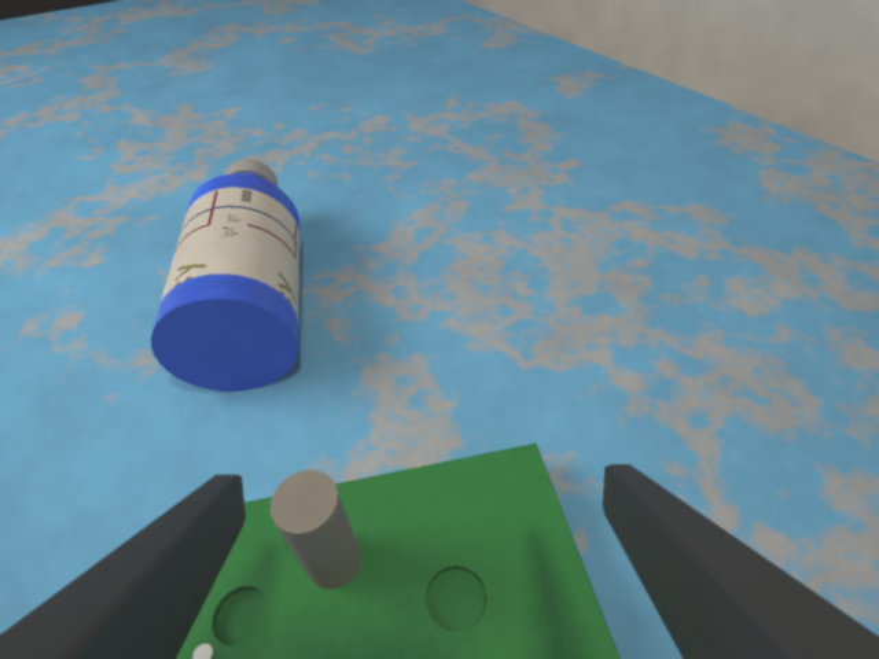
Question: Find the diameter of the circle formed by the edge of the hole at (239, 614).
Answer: 16 mm

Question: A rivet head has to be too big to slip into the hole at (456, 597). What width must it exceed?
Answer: 19 mm

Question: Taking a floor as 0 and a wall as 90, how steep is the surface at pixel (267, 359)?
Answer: 90 degrees

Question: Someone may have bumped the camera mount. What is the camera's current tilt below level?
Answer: 46 degrees

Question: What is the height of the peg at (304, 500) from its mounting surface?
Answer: 44 mm

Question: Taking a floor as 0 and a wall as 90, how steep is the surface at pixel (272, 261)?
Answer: 51 degrees

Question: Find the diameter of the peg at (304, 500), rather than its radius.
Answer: 17 mm

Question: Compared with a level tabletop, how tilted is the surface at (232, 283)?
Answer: 20 degrees

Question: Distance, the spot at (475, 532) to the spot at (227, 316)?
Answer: 123 mm

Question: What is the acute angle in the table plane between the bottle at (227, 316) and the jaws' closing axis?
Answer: 82 degrees

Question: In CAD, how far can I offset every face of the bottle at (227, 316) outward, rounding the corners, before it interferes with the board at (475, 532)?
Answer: 63 mm

